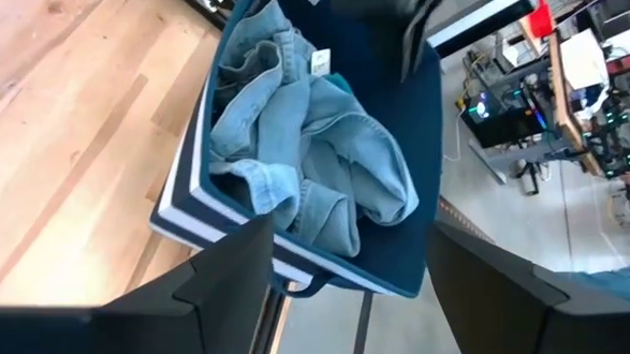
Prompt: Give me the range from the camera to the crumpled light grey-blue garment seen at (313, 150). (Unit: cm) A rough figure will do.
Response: around 44 centimeters

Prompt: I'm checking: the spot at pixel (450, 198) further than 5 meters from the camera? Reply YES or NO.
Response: NO

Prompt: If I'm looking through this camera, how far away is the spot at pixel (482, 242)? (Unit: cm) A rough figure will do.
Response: around 9 centimeters

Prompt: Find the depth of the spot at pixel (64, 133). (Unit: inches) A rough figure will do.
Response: around 16 inches

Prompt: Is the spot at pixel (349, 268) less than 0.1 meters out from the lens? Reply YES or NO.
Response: NO

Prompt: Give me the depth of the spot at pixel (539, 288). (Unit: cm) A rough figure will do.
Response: around 6 centimeters

